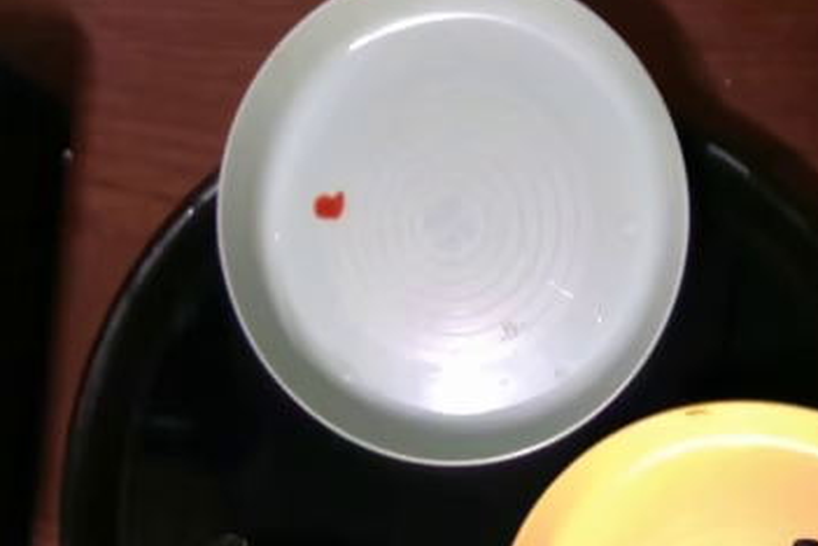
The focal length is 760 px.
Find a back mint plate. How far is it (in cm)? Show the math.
Location: (453, 211)
Opposite edges: (217, 214), (688, 214)
Span in pixels = 688 − 217 = 471 px
Physical span ≈ 18.4 cm
Depth = focal length × physical span / span in pixels = 760 × 18.4 / 471 = 29.7 cm
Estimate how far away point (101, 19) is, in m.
0.374
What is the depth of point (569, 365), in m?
0.291
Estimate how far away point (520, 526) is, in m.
0.300
